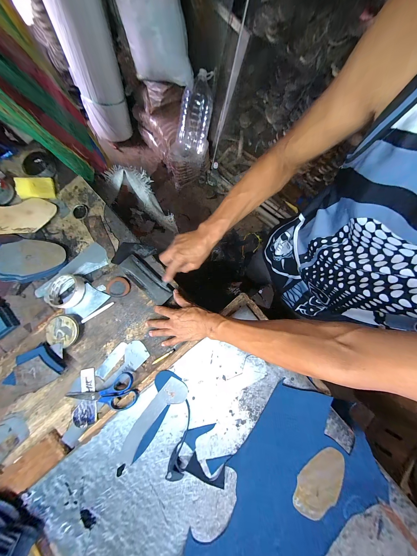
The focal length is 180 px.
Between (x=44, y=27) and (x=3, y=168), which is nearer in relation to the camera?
(x=3, y=168)

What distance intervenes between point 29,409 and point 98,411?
160mm

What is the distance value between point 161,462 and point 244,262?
3.967ft

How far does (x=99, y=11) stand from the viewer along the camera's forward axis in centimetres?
94.1

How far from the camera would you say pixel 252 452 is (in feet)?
1.316

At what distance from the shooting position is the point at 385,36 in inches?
5.83

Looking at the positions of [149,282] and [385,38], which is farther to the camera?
[149,282]

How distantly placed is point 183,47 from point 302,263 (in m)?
1.544

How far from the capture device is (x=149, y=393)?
15.64 inches

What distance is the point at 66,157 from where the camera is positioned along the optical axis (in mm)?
471

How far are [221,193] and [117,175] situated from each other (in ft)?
3.275

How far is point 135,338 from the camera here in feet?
1.440

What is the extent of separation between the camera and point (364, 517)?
1.245 ft

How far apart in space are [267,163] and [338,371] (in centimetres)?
35.7

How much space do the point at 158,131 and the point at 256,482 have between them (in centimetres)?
183.1

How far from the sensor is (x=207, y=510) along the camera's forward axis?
37.5 centimetres

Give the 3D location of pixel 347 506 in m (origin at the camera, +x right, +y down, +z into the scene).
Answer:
(0.307, 0.503, 0.385)

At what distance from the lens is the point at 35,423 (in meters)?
0.411

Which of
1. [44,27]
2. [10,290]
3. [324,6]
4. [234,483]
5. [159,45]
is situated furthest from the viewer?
[44,27]

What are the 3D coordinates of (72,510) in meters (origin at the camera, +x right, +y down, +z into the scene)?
(-0.285, 0.489, 0.368)

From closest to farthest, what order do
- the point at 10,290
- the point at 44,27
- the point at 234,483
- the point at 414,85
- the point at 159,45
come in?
the point at 414,85 → the point at 234,483 → the point at 10,290 → the point at 159,45 → the point at 44,27

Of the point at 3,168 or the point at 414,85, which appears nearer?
the point at 414,85

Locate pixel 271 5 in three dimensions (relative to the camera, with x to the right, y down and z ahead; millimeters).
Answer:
(280, -1199, 772)
